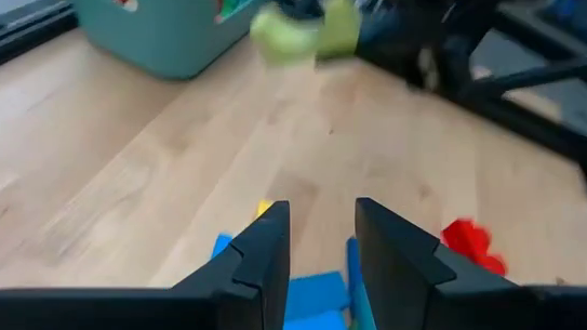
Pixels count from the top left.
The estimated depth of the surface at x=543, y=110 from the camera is 62.8 centimetres.
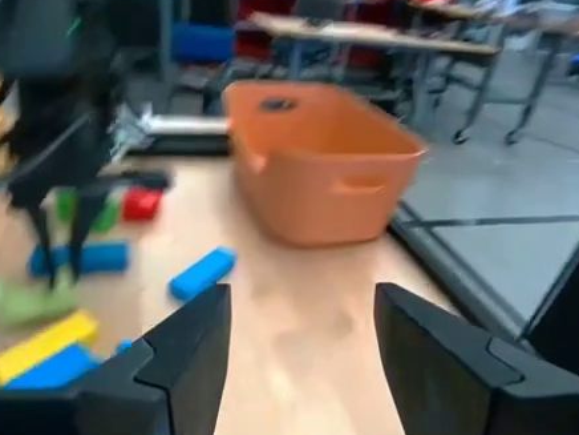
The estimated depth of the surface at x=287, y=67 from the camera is 340.1 centimetres.
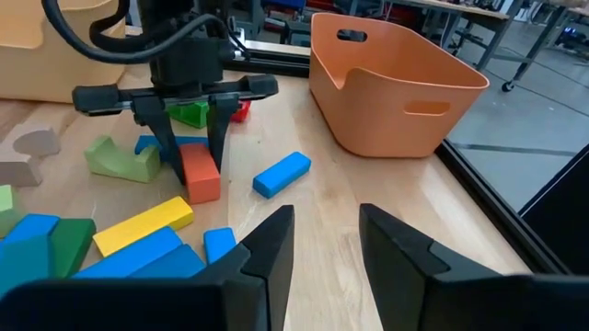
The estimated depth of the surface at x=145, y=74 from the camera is 48.3 centimetres.
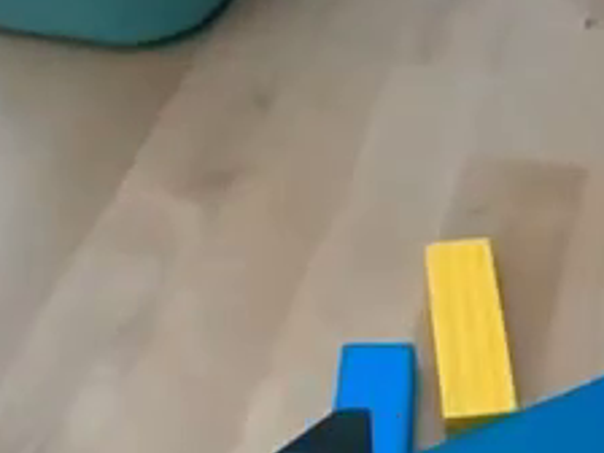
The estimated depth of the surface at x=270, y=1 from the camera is 45.2 centimetres.
